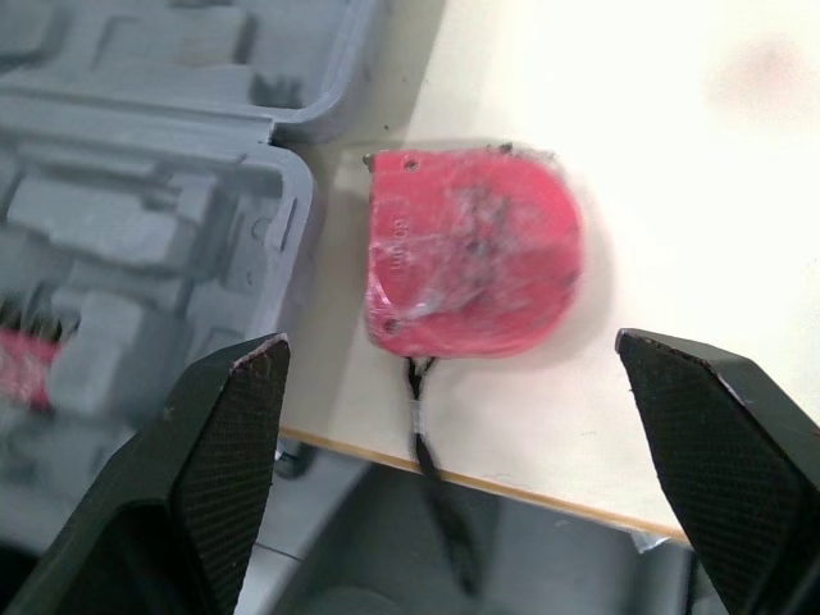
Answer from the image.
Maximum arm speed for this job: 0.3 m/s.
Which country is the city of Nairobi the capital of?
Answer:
Kenya
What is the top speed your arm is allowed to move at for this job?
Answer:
0.3 m/s
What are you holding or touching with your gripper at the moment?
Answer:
Nothing; the gripper is open
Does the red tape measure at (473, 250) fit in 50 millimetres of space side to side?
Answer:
no
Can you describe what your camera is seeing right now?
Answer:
A worn red tape measure with a dark strap lies on a pale tabletop between my two dark gripper fingers, with an open grey plastic case to the left.
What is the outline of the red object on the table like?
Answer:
Squarish, with one rounded side
